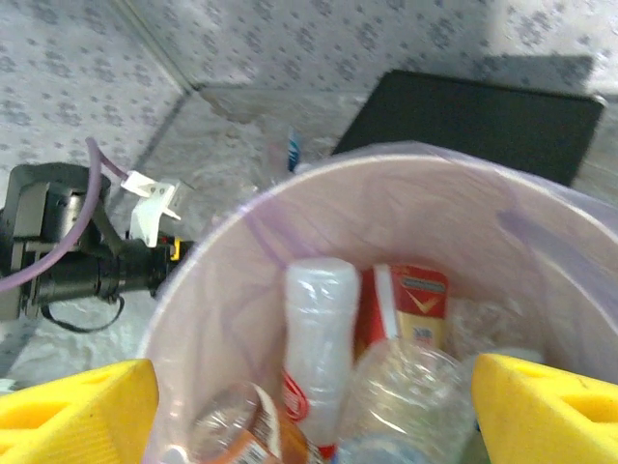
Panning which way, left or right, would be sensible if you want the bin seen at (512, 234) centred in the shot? right
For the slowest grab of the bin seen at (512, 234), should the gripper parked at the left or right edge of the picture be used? left
